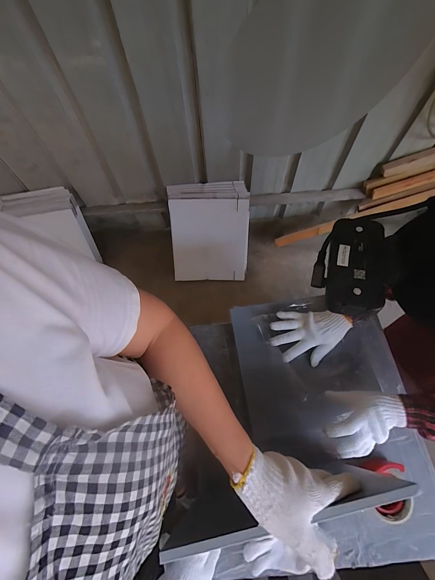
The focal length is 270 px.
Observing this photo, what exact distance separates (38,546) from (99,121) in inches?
45.93

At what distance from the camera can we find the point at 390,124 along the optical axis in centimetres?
108.6

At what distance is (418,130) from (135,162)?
1191 millimetres

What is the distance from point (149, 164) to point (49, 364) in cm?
115.2

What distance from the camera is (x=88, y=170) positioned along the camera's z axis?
1210 millimetres

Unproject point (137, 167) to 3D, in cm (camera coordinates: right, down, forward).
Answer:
(-35.1, -53.7, 116.1)

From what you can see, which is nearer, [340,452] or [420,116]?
[340,452]

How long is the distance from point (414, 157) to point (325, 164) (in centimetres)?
38.1

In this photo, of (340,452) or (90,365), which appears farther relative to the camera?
(340,452)

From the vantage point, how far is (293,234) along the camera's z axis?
1.42 metres

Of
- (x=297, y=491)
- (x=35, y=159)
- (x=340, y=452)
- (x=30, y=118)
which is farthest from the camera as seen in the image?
(x=35, y=159)

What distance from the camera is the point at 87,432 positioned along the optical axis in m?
0.16

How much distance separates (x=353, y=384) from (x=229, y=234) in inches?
32.91

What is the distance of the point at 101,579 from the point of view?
0.561ft

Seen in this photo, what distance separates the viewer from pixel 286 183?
1344mm

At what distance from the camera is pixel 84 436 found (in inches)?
6.24

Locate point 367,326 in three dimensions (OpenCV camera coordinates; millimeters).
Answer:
(364, 88, 645)

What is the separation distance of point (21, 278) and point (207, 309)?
4.636 feet

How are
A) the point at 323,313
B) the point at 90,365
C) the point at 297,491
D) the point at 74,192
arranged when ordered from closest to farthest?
the point at 90,365 → the point at 297,491 → the point at 323,313 → the point at 74,192

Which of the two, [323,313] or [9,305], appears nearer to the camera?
[9,305]

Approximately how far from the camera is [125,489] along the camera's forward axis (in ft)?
0.59

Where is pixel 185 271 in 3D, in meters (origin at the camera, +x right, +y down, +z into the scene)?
(-0.167, -0.098, 1.385)

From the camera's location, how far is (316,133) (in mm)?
1102
